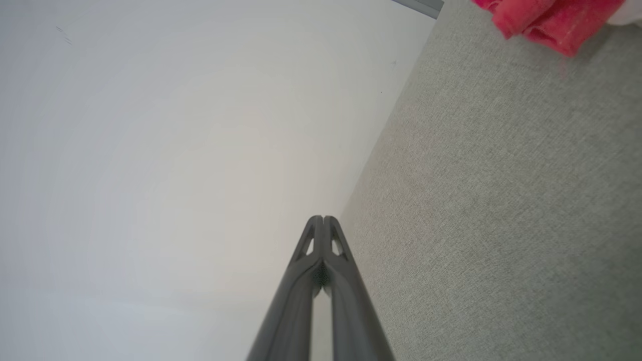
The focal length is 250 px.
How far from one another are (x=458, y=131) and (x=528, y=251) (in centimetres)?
10.7

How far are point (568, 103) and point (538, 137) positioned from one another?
2.1cm

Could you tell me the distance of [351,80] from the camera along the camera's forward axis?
1.729 ft

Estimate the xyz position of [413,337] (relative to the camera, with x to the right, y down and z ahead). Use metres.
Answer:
(0.077, 0.130, 0.201)

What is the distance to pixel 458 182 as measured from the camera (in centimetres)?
19.1

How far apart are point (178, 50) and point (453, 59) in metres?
0.465

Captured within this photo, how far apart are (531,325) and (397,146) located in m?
0.214

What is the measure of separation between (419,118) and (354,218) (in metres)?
0.177

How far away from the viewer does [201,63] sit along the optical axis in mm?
471

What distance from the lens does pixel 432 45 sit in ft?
0.962

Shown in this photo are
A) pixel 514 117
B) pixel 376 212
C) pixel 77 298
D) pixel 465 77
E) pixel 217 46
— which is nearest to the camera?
pixel 514 117

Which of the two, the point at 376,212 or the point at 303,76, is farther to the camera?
the point at 303,76

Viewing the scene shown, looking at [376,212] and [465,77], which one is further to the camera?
[376,212]

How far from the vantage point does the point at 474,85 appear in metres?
0.199

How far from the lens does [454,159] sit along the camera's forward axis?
0.657 ft

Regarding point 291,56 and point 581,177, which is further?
point 291,56

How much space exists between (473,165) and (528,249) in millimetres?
69

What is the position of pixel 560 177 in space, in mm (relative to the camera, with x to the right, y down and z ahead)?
(124, -2, 124)

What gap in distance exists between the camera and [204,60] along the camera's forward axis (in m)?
0.471

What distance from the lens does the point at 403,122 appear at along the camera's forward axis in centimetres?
30.7

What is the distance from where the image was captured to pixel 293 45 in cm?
50.3

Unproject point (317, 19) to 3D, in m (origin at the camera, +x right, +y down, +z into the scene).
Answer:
(-0.005, -0.318, 0.486)

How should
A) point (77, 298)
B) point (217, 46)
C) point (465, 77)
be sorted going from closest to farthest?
point (465, 77)
point (217, 46)
point (77, 298)
